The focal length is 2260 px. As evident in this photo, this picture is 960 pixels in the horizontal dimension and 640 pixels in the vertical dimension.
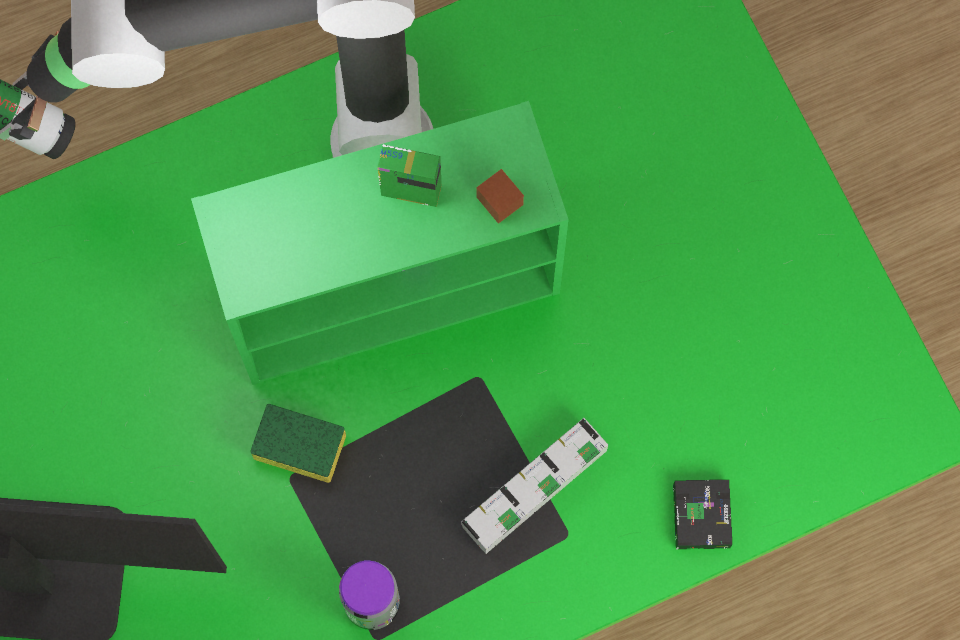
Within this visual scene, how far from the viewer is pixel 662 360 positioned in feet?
9.391

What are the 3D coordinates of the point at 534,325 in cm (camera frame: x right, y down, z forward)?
(6.9, 0.7, 287.5)

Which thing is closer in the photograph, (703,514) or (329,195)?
(329,195)

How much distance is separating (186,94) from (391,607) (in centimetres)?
148.0

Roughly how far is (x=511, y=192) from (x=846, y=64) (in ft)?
4.953

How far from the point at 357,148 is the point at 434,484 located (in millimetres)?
428

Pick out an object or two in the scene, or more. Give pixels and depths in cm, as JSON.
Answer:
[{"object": "block", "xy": [499, 196], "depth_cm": 256.4}]

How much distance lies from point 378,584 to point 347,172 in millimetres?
485

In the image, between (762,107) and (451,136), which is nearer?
(451,136)

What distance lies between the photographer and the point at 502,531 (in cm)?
276.4

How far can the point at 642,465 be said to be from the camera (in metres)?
2.826

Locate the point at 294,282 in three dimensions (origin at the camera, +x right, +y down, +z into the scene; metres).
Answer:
(-0.211, -0.043, 2.573)

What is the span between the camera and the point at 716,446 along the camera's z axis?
2833 mm

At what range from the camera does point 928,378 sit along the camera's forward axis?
2.856 metres

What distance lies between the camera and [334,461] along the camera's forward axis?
110.14 inches

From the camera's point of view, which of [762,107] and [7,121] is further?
[762,107]

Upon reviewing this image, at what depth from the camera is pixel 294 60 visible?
12.867 ft

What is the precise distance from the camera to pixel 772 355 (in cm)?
286.4
